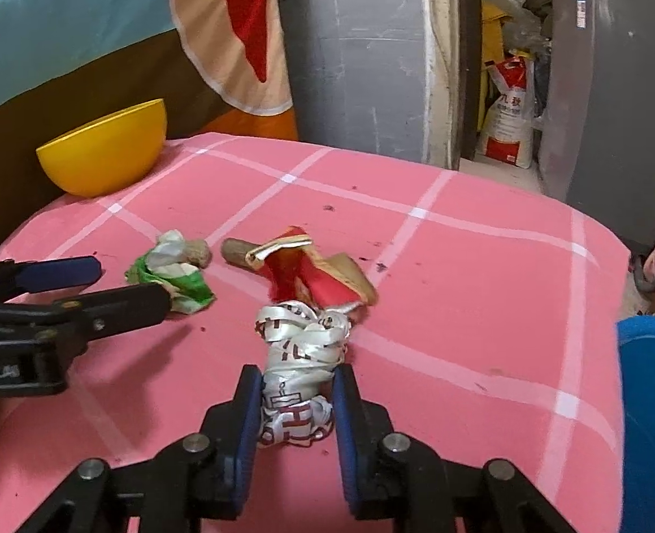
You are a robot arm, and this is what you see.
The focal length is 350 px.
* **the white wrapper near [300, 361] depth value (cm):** 11
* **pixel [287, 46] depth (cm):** 59
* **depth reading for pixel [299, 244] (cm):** 14
